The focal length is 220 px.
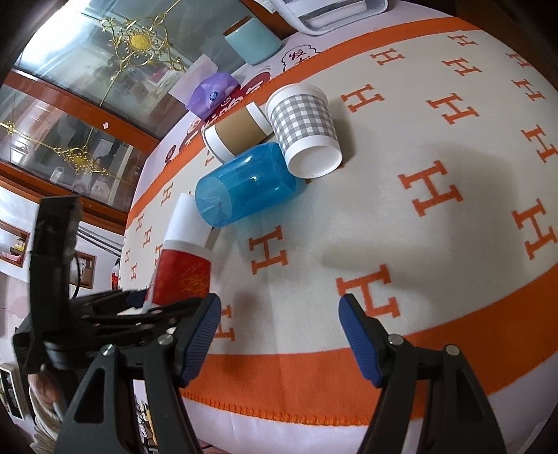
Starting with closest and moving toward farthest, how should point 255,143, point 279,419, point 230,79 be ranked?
point 279,419
point 255,143
point 230,79

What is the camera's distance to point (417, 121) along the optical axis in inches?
6.32

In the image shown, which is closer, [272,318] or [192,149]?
[272,318]

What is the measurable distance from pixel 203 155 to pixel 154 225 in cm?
20.0

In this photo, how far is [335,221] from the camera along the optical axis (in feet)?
0.622

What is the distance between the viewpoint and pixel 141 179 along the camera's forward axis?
26.87 inches

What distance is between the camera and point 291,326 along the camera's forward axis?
186mm

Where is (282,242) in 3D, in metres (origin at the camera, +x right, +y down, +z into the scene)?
(0.003, 0.002, 0.217)

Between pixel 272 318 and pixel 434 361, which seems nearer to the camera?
pixel 434 361

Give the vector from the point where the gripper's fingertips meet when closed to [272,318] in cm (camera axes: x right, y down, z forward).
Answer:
(-0.8, 4.0, 7.0)

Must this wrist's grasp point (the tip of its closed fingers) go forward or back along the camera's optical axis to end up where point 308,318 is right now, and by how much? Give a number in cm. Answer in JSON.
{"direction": "forward", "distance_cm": 4.9}

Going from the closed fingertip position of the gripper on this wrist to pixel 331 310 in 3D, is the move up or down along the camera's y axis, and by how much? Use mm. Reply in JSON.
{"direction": "down", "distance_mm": 22}

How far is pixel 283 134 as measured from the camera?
0.597 feet

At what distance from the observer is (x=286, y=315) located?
19.2 centimetres

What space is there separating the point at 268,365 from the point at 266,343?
23 millimetres

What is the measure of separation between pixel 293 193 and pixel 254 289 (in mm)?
111

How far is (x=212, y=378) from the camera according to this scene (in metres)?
0.221

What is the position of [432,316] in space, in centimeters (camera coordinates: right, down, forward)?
(11.3, 5.6, 12.1)

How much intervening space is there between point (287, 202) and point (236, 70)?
569mm

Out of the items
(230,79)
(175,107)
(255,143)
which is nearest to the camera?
(255,143)

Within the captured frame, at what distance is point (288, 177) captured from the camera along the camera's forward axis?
199 mm

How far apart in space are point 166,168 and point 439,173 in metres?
0.602

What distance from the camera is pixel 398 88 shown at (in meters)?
0.180

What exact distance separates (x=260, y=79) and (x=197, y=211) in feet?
1.142

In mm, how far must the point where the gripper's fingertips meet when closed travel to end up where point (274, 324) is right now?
80

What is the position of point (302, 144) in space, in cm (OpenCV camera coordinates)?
(1.9, -8.1, 16.8)
